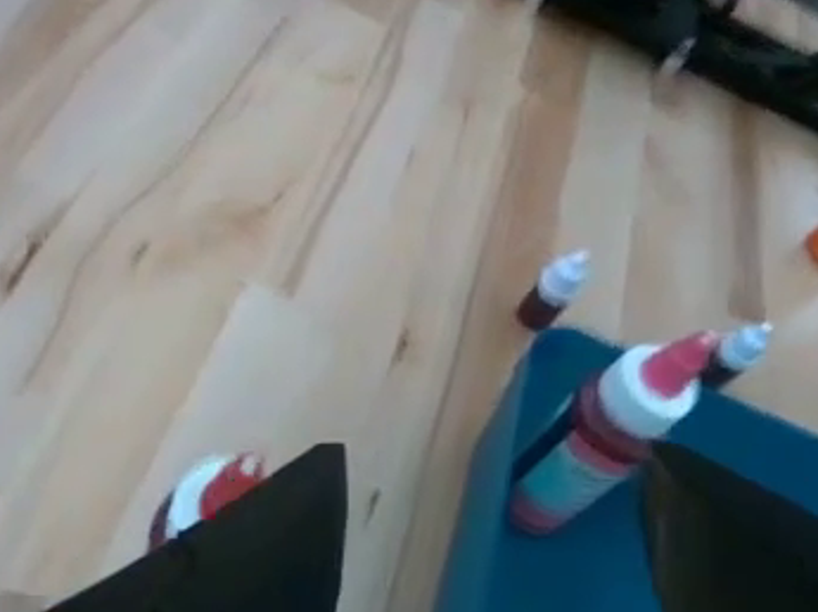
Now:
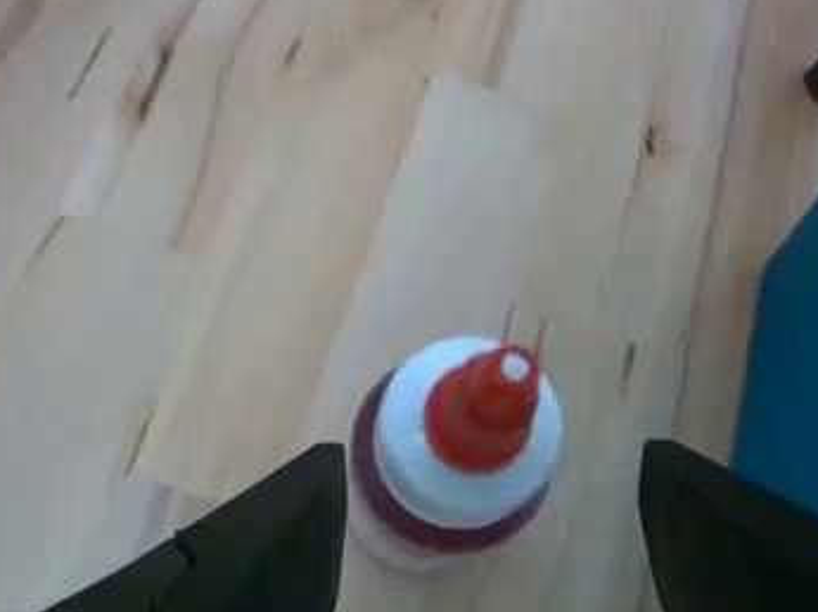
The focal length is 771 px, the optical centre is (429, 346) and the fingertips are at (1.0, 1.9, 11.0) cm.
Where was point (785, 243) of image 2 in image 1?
[487, 422]
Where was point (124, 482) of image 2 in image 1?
out of view
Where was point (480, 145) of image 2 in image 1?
[276, 338]
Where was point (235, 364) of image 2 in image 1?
[58, 485]
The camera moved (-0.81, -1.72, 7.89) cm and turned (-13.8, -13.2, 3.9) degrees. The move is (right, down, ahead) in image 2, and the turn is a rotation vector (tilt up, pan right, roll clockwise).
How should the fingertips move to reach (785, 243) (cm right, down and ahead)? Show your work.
Same point in image 1: (487, 422)
Lens distortion: small
Without the rotation = (487, 422) rotated by (13.8, 13.2, -3.9) degrees = (673, 223)
Parallax in x = 673 - 785 = -112 px
Pixels from centre = 673 - 429 = 244 px
Depth = (focal length * move right - pixels from centre * move ahead) / parallax = (771 * (-0.81) - 244 * 7.89) / (-112) = (-624.51 - 1925.16) / (-112) = -2549.67 / (-112) = 22.8 cm
Right of the camera = (x - centre x) * depth / focal length = (785 - 429) * 22.8 / 771 = 10.5 cm
Down from the camera = (y - centre y) * depth / focal length = (243 - 346) * 22.8 / 771 = -3.0 cm
From the fingertips = (right, down, depth) - fingertips = (10.5, -3.0, 22.8) - (1.0, 1.9, 11.0) = (9.5, -4.9, 11.8) cm
Would the fingertips close on that exact spot? no
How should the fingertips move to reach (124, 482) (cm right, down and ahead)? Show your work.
Same point in image 1: out of view, so can't triangulate
Depth by eye: about 19.6 cm
Right of the camera = (x - centre x) * depth / focal length = (124 - 429) * 19.6 / 771 = -7.8 cm
Down from the camera = (y - centre y) * depth / focal length = (482 - 346) * 19.6 / 771 = 3.5 cm
From the fingertips = (right, down, depth) - fingertips = (-7.8, 3.5, 19.6) - (1.0, 1.9, 11.0) = (-8.8, 1.6, 8.6) cm
Would the fingertips close on that exact spot? no
